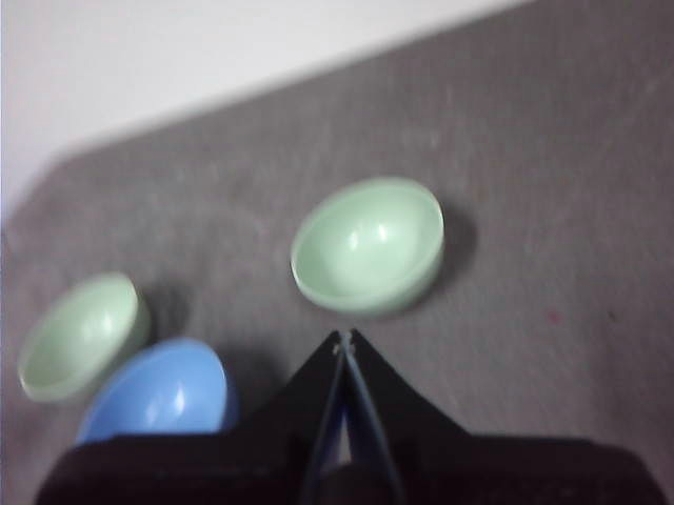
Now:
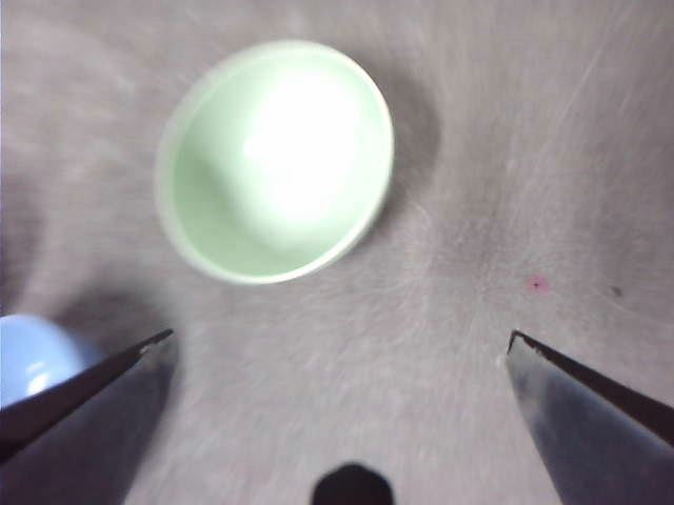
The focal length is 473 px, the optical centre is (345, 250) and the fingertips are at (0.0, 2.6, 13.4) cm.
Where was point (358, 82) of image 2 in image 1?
[424, 201]
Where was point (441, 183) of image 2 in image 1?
[480, 263]
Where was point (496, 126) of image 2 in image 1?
[515, 229]
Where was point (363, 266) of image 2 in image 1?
[426, 316]
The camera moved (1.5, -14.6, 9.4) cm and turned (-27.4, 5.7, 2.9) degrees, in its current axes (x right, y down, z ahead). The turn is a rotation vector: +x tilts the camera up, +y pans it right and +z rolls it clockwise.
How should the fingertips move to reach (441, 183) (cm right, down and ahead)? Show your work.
Same point in image 1: (480, 263)
Lens distortion: small
Without the rotation = (480, 263) rotated by (27.4, -5.7, -2.9) degrees = (436, 17)
Shift in y = 17 − 183 = -166 px
Pixels from centre = 17 − 250 = -233 px
Depth = (focal length × move down − pixels from centre × move ahead) ÷ shift = (473 × (-14.6) − (-233) × 9.4) ÷ (-166) = (-6905.8 − (-2190.2)) ÷ (-166) = -4715.6 ÷ (-166) = 28.4 cm
Right of the camera = (x − centre x) × depth ÷ focal length = (441 − 345) × 28.4 ÷ 473 = 5.8 cm
Down from the camera = (y − centre y) × depth ÷ focal length = (183 − 250) × 28.4 ÷ 473 = -4.0 cm
From the fingertips = (right, down, depth) − fingertips = (5.8, -4.0, 28.4) − (0.0, 2.6, 13.4) = (5.8, -6.6, 15.0) cm
Between the fingers? no
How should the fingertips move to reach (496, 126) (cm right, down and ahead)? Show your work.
Same point in image 1: (515, 229)
Lens distortion: small
Without the rotation = (515, 229) rotated by (27.4, -5.7, -2.9) degrees = (477, -27)
Shift in y = -27 − 126 = -153 px
Pixels from centre = -27 − 250 = -277 px
Depth = (focal length × move down − pixels from centre × move ahead) ÷ shift = (473 × (-14.6) − (-277) × 9.4) ÷ (-153) = (-6905.8 − (-2603.8)) ÷ (-153) = -4302 ÷ (-153) = 28.1 cm
Right of the camera = (x − centre x) × depth ÷ focal length = (496 − 345) × 28.1 ÷ 473 = 9.0 cm
Down from the camera = (y − centre y) × depth ÷ focal length = (126 − 250) × 28.1 ÷ 473 = -7.4 cm
From the fingertips = (right, down, depth) − fingertips = (9.0, -7.4, 28.1) − (0.0, 2.6, 13.4) = (9.0, -10.0, 14.7) cm
Between the fingers? no
